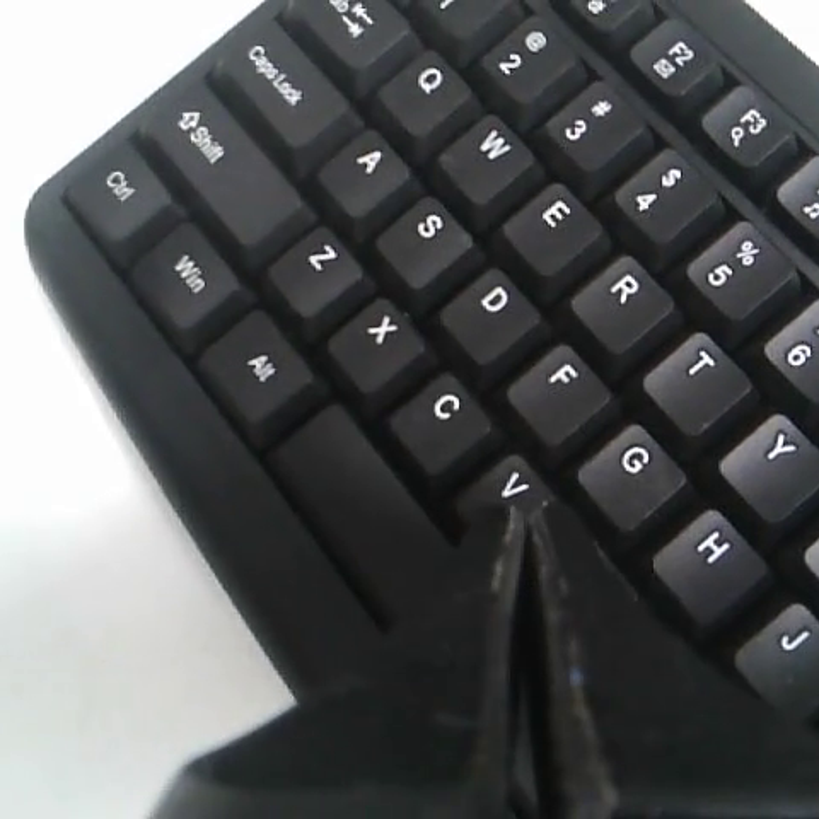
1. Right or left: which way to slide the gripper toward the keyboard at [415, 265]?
Left
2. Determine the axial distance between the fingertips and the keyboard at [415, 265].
5.1 centimeters
